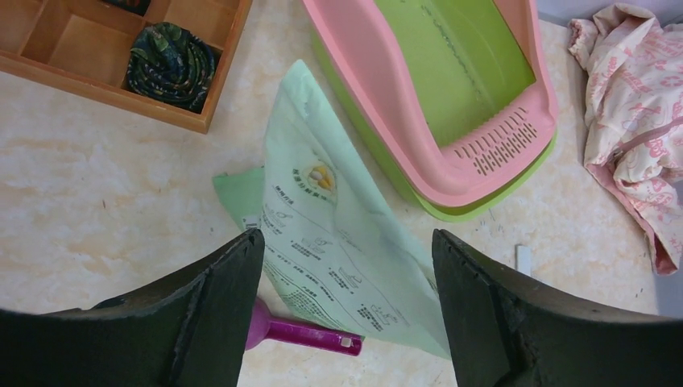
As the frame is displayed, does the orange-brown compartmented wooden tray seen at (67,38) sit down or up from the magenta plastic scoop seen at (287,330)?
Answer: up
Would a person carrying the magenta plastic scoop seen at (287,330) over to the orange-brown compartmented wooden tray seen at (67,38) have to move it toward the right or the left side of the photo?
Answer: left
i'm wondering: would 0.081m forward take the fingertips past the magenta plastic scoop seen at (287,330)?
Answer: yes
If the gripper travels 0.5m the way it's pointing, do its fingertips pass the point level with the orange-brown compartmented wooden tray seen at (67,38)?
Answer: yes
